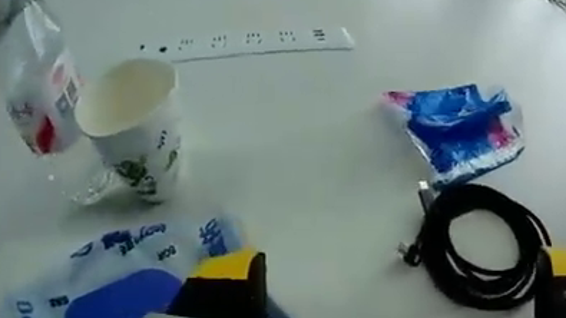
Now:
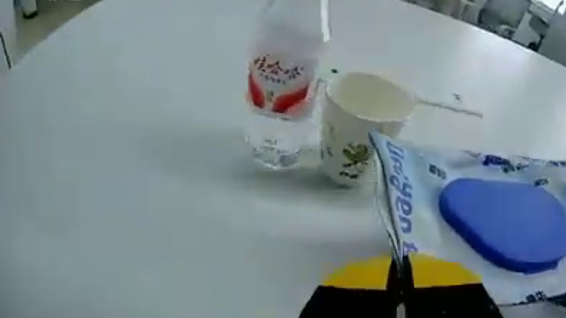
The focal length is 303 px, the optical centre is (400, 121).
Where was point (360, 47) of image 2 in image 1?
[205, 6]
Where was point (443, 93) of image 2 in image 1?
[301, 31]
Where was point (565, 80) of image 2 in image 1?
out of view
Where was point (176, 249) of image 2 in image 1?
out of view
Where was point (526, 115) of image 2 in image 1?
[422, 31]
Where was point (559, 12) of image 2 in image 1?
out of view
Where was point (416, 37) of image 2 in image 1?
out of view
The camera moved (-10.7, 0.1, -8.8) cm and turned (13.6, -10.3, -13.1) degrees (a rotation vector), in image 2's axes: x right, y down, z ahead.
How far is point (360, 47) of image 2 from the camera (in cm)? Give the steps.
In image 1: (205, 6)
Lens distortion: too large to triangulate
Depth ≈ 50.4 cm
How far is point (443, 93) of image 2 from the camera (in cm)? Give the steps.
In image 1: (301, 31)
Lens distortion: too large to triangulate
Depth ≈ 47.4 cm
